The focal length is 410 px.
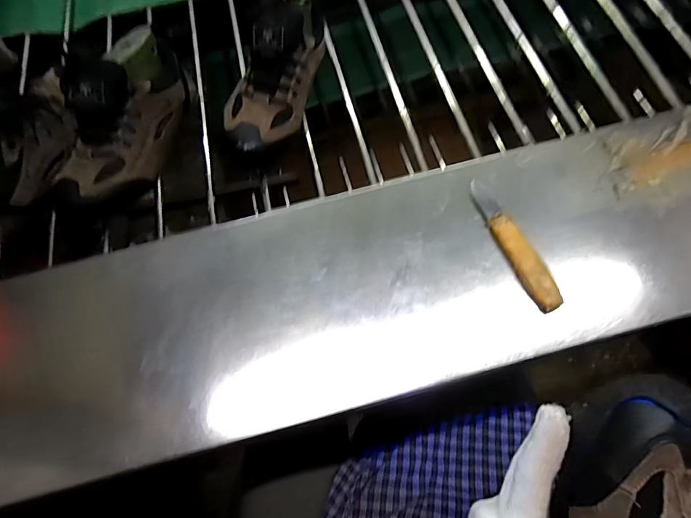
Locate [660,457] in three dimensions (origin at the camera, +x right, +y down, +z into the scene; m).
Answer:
(0.200, 0.126, 0.262)

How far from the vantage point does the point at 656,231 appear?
0.45 metres

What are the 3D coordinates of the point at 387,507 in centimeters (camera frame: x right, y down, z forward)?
(4.7, 28.1, 46.9)

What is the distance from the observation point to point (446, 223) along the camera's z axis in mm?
462

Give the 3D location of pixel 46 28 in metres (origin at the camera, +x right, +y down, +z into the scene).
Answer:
(-0.515, -0.396, 0.713)

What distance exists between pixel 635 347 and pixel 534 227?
83.6cm

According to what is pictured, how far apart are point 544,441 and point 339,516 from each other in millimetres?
267

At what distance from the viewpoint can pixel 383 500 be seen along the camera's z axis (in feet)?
1.55

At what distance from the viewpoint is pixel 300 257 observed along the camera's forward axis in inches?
17.94

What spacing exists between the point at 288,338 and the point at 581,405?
26.5 centimetres

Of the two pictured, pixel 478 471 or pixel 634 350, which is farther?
pixel 634 350

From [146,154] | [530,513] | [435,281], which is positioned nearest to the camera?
[530,513]

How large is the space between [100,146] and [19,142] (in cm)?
10.0

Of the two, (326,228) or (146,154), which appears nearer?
(326,228)

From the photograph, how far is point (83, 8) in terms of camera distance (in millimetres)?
734

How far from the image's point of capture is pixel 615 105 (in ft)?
1.84

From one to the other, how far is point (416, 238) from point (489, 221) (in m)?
0.08

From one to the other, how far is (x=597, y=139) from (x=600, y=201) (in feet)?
0.28

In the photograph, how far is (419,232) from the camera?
1.502ft

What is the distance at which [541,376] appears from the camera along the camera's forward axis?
102.9cm

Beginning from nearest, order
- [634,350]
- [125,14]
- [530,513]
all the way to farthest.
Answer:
[530,513] < [125,14] < [634,350]

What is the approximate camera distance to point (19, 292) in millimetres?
511

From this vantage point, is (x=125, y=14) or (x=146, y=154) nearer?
(x=146, y=154)
